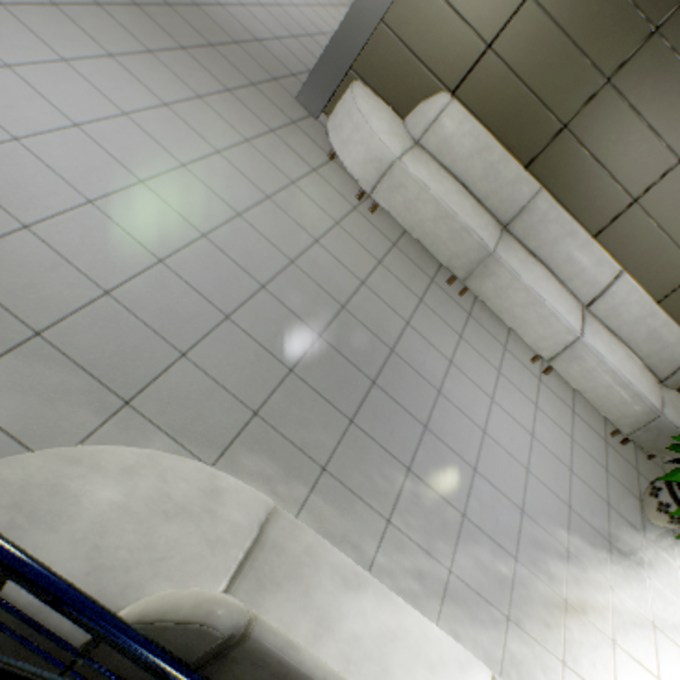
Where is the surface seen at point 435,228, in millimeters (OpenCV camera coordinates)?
(926, -1023, 5766)

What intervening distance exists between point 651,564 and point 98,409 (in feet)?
15.6

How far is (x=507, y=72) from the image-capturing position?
5.81 meters

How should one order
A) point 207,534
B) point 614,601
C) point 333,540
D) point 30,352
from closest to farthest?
point 207,534 < point 30,352 < point 333,540 < point 614,601

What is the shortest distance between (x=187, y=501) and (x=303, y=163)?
14.2ft

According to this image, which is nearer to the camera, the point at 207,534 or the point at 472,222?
the point at 207,534

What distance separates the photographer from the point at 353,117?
5.82m

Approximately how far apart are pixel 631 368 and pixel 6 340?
5.44 meters

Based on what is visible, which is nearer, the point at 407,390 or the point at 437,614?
the point at 437,614

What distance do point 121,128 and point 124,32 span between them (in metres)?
1.38

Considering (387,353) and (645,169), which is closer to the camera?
(387,353)

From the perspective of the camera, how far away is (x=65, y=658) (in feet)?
5.17

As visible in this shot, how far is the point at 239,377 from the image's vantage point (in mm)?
3458

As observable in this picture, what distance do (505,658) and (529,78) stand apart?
5.04 metres

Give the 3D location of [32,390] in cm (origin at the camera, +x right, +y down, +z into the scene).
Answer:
(-133, 24, 268)

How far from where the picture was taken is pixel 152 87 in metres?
4.99

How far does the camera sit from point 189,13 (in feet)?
20.8

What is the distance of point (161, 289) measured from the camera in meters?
3.57

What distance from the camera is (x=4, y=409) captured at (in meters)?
2.55

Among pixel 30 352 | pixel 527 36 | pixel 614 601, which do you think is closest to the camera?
pixel 30 352

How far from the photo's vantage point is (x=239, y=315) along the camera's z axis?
3823mm

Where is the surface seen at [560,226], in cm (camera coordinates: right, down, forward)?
(225, -111, 604)

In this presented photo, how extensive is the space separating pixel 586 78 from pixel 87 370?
5.04m
